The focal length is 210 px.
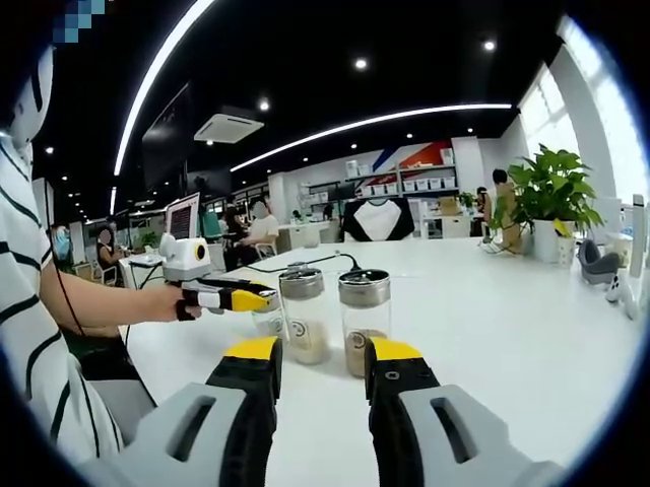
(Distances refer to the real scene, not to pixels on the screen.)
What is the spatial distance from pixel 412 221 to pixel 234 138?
338.0 centimetres

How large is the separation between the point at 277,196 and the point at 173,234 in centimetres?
488.8

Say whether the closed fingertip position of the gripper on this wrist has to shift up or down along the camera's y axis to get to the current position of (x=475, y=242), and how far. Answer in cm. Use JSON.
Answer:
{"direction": "up", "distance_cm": 5.7}

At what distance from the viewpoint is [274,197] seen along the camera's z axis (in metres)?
5.623

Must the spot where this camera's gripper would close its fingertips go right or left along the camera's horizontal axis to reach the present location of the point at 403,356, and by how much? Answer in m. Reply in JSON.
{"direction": "right", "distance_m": 0.025}

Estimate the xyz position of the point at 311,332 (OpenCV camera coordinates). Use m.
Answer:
(-0.014, 0.108, 0.245)

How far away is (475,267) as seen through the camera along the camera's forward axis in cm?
49.8

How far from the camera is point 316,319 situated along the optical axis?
0.247 m

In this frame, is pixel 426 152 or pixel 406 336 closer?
pixel 406 336

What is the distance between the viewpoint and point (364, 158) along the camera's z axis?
5.106m

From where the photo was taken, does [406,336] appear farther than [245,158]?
No

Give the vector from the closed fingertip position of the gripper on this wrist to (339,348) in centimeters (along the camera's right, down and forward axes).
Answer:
(1.3, 9.5, 15.2)

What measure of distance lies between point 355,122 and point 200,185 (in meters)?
2.901

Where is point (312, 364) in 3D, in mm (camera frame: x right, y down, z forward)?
(-14, 159, 248)

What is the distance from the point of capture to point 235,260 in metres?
2.345

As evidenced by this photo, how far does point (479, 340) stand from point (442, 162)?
5159 millimetres

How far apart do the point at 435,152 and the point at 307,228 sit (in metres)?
3.560

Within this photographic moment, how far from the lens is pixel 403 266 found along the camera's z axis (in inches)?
25.21

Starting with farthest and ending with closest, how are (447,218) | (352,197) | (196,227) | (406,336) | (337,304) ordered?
1. (352,197)
2. (447,218)
3. (196,227)
4. (337,304)
5. (406,336)

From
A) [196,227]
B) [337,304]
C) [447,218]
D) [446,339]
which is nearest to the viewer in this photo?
[446,339]

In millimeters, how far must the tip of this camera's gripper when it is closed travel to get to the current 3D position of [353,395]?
123

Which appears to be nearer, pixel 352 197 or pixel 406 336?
pixel 406 336

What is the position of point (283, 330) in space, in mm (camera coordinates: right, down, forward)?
(-59, 132, 303)

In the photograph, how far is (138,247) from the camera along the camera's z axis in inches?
92.66

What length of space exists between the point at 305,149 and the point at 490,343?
555.1 cm

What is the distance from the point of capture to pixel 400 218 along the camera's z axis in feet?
4.366

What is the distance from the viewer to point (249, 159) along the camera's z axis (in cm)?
458.3
